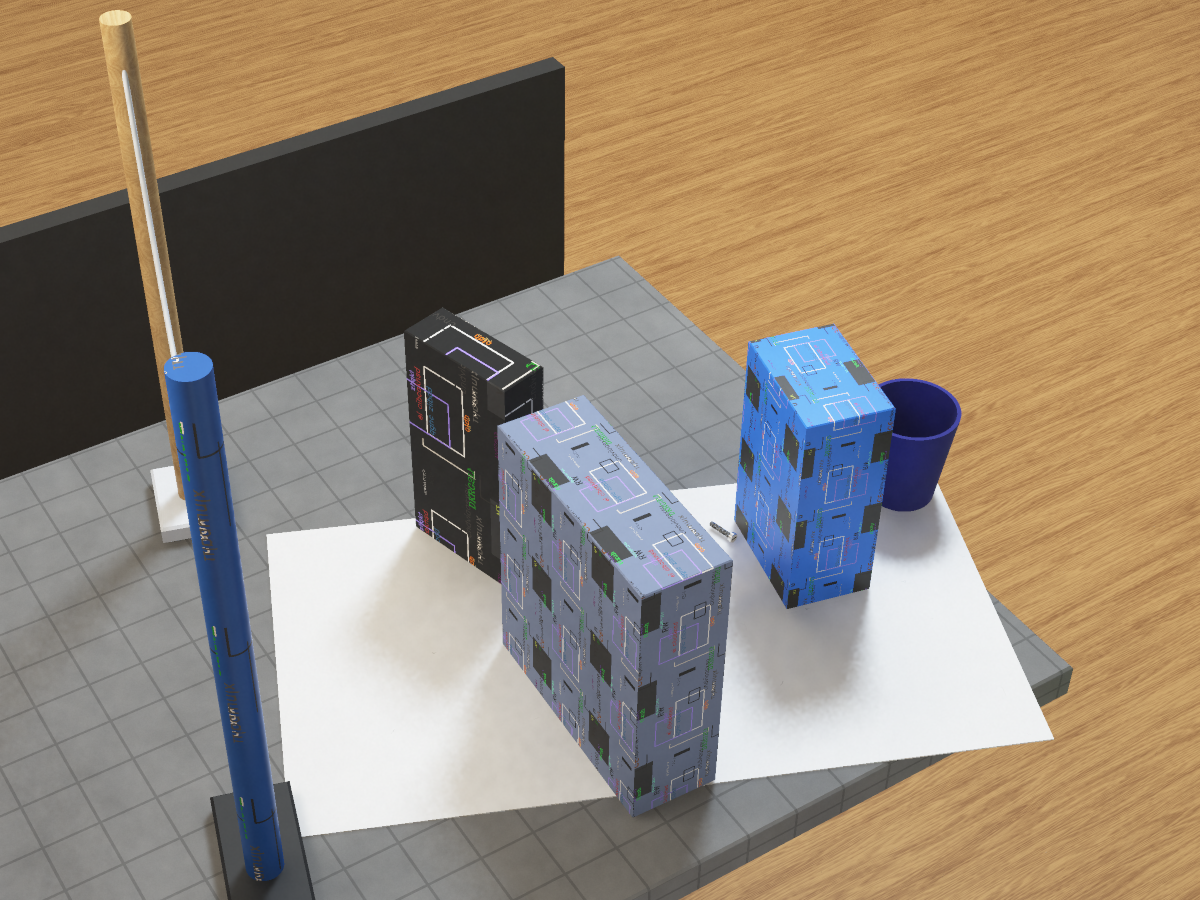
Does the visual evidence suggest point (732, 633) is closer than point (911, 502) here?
Yes

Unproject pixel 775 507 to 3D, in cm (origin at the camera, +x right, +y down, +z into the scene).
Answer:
(12.1, 4.0, 137.5)

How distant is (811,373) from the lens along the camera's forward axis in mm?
1331

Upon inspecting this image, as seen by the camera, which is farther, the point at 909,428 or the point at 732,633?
the point at 909,428

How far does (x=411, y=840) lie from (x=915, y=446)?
458mm

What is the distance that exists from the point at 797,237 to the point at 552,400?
5.503ft

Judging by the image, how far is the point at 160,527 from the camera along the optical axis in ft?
4.706

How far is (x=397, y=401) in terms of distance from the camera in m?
1.566

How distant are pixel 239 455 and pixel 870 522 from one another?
48.5cm

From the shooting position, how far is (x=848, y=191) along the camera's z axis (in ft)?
10.774

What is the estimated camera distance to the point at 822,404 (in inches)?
51.44

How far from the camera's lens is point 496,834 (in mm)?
1247

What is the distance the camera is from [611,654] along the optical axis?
1197 millimetres

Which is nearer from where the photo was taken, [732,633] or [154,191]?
[154,191]

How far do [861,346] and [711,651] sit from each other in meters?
1.826

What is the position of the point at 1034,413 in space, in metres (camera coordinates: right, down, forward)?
(0.623, -0.052, 2.859)

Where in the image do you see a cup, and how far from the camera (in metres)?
(918, 456), 1.430 metres

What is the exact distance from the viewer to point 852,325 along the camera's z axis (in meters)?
3.009
